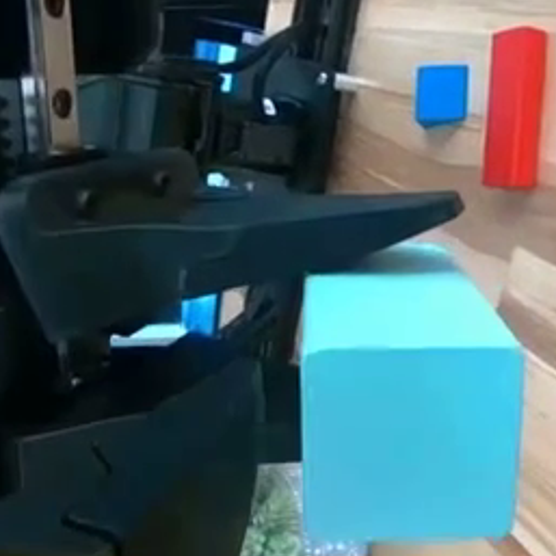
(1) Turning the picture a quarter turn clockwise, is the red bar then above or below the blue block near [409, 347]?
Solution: below
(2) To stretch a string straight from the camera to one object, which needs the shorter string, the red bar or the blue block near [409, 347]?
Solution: the blue block
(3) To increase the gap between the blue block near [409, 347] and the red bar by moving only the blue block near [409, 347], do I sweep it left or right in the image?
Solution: left
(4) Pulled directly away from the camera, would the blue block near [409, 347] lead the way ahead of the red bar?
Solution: no
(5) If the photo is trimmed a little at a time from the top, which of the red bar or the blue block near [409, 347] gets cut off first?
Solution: the red bar
